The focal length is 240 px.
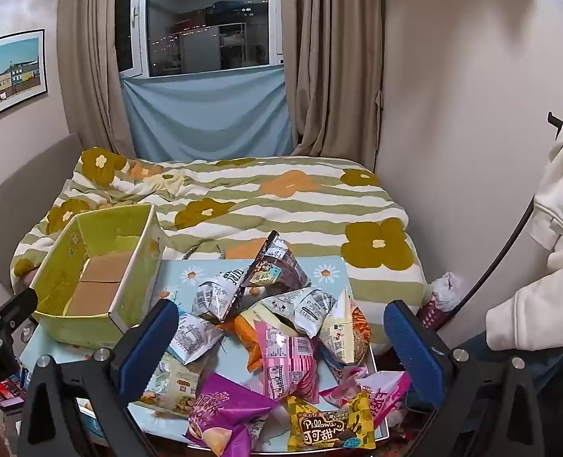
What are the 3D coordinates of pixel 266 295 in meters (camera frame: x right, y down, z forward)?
(-0.030, 0.129, 0.460)

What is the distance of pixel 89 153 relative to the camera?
1.040 metres

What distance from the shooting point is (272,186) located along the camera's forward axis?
3.775 ft

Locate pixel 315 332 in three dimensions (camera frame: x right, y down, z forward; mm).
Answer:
(46, 140, 306)

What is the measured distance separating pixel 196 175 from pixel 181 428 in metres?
1.193

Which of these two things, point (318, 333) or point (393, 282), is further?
point (393, 282)

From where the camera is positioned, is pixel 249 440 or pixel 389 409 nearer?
pixel 249 440

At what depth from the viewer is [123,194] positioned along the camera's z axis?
1.103 m

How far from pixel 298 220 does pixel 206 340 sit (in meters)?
0.682

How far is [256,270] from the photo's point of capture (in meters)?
0.402

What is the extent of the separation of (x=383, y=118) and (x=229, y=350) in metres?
1.487

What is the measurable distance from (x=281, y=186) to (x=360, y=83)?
845mm

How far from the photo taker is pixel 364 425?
8.49 inches

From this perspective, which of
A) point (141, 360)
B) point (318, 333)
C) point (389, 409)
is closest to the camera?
point (141, 360)

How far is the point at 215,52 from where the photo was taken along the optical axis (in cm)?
127.0

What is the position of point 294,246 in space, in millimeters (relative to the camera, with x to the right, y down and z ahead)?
(47, 63, 841)

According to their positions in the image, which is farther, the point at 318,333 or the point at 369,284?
the point at 369,284

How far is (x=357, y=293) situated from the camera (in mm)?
692

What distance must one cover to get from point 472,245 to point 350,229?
484 mm

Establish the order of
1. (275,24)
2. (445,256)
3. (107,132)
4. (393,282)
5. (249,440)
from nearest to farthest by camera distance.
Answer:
(249,440) → (393,282) → (445,256) → (275,24) → (107,132)

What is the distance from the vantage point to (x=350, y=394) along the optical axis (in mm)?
265

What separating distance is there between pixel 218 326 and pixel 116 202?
1.119 meters

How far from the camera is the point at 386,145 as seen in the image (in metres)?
1.328
